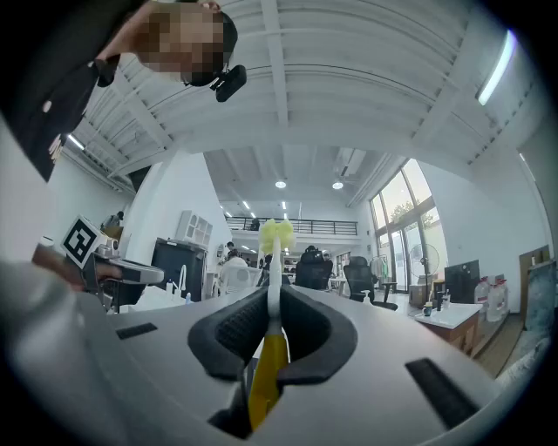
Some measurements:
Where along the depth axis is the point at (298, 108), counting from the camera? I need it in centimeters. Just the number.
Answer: 122.1
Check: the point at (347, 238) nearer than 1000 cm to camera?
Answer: Yes.
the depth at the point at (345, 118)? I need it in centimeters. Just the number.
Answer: 120.9
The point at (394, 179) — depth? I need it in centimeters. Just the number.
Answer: 389.3
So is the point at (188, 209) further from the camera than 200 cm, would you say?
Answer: Yes.
